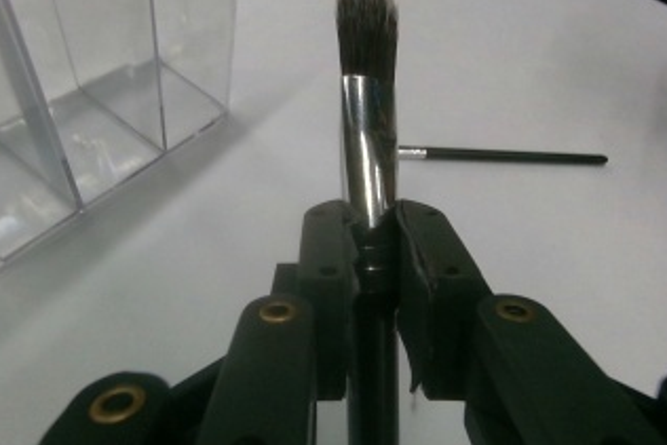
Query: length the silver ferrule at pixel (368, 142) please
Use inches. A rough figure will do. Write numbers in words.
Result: one inch
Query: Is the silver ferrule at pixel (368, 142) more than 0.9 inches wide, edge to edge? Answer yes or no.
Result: no
